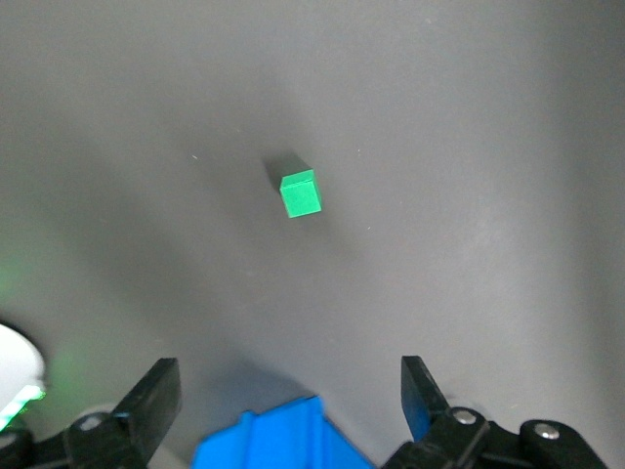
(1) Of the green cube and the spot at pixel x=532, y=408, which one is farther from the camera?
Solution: the spot at pixel x=532, y=408
